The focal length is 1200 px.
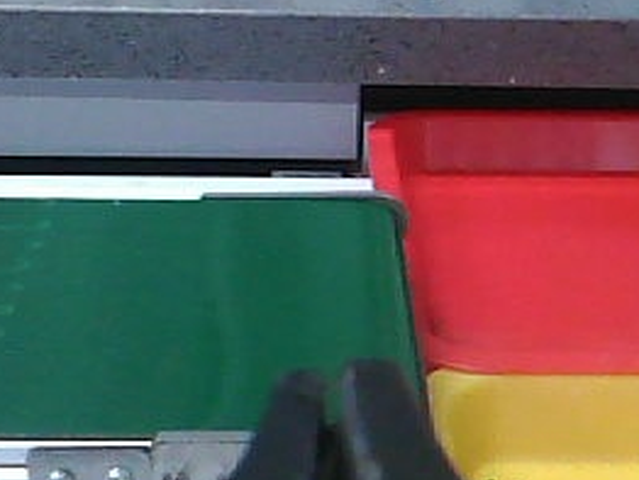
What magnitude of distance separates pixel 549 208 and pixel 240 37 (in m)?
0.180

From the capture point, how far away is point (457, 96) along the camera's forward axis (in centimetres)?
64.0

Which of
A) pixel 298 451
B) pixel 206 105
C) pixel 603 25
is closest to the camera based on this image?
pixel 298 451

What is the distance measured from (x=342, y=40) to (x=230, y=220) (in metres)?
0.187

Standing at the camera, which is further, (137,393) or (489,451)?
(489,451)

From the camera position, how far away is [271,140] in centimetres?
65.0

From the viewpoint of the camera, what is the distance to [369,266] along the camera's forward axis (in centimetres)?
41.8

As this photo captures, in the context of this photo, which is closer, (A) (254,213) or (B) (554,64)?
(A) (254,213)

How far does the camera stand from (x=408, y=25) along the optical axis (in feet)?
1.969

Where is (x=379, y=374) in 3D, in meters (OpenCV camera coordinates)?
(0.006, 0.012, 0.113)

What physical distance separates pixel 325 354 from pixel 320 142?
0.294 m

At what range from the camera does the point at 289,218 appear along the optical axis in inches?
17.76

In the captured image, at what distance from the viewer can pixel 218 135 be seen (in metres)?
0.649

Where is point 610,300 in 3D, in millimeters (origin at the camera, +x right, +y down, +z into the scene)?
(127, 26, 528)

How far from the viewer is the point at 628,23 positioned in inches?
23.52

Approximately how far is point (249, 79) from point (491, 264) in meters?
0.160

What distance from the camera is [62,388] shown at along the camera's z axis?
1.156 ft

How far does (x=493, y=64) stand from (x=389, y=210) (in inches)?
7.20

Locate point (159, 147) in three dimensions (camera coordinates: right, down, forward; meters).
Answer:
(-0.087, -0.051, 0.653)

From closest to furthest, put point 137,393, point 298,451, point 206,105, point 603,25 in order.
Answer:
1. point 298,451
2. point 137,393
3. point 603,25
4. point 206,105

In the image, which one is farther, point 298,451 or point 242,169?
point 242,169

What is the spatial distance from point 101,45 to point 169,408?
0.308m

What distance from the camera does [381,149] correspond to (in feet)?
1.996
